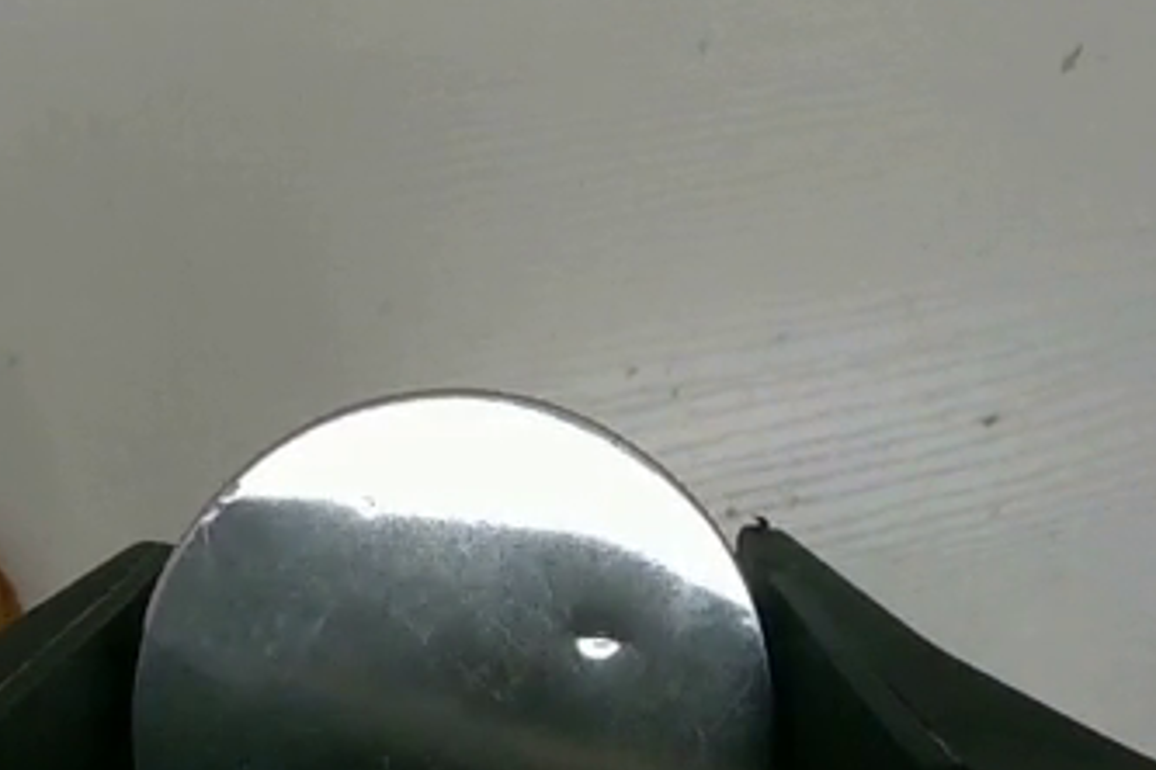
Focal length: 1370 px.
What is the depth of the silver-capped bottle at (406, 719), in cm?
11.8
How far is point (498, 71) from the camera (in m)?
0.322
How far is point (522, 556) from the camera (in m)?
0.119
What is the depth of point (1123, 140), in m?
0.317
